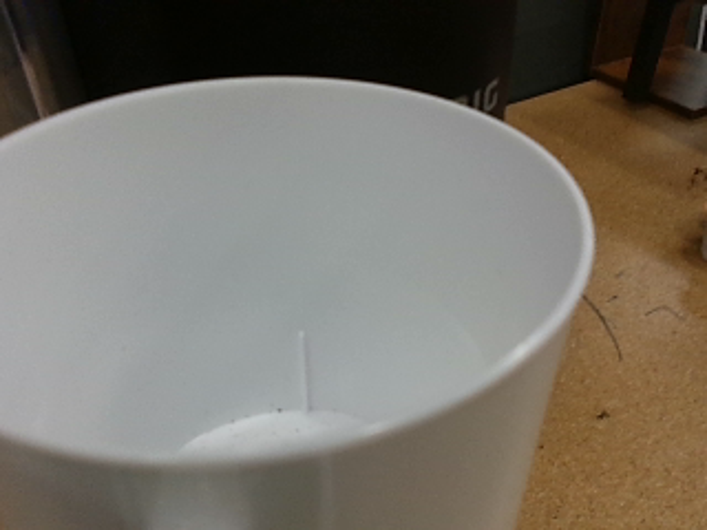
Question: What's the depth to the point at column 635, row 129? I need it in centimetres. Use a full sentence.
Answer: From where the picture was taken, the point at column 635, row 129 is about 72.0 cm away.

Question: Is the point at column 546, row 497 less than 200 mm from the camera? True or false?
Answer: false

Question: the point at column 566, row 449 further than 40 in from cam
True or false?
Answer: false

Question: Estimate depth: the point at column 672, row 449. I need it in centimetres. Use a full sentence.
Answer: From the viewpoint of this photo, the point at column 672, row 449 is 38.5 cm away.

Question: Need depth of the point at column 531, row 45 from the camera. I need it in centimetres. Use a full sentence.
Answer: Along the camera's viewing axis, the point at column 531, row 45 is 79.3 cm out.

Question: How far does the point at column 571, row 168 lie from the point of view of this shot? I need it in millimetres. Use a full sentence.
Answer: The range from the camera to the point at column 571, row 168 is 652 mm.

